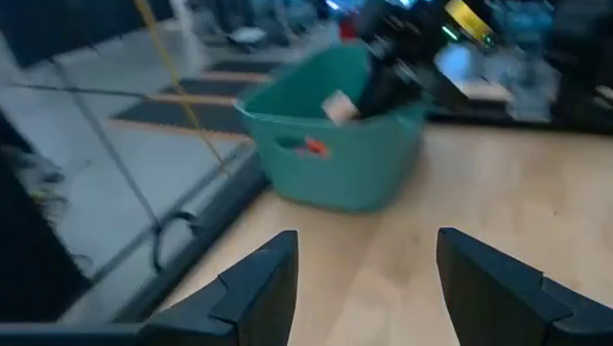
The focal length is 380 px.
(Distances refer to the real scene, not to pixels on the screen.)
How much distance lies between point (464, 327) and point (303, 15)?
16.165ft

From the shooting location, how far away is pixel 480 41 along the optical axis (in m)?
0.394

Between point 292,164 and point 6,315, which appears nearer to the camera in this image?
point 292,164

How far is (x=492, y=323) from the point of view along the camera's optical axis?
0.073m

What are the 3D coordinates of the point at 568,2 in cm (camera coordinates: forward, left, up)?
(44.5, -32.2, 20.9)

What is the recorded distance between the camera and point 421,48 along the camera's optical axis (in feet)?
1.266

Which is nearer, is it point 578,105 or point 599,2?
point 599,2

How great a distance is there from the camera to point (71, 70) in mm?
4740

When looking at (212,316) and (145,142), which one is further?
(145,142)

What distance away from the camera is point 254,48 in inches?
181.95

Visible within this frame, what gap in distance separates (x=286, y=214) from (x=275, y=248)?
35.6 centimetres

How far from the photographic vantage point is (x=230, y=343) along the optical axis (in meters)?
0.053

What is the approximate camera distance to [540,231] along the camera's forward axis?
36.1 centimetres

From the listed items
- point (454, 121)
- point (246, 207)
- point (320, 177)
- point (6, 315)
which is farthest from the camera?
point (6, 315)

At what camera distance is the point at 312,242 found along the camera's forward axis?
15.69 inches

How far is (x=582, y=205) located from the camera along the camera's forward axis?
1.254 feet

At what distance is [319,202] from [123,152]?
2.696 m

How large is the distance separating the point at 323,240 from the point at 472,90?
0.441 m

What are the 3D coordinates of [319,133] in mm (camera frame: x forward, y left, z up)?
(369, -13, 38)

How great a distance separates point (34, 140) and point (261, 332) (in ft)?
12.385

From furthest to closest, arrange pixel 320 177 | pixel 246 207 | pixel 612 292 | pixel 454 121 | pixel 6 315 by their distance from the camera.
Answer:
pixel 6 315 > pixel 454 121 > pixel 246 207 > pixel 320 177 > pixel 612 292

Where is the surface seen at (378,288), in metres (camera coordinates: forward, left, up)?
(0.334, -0.066, -0.105)

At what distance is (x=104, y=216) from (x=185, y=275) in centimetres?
198.6
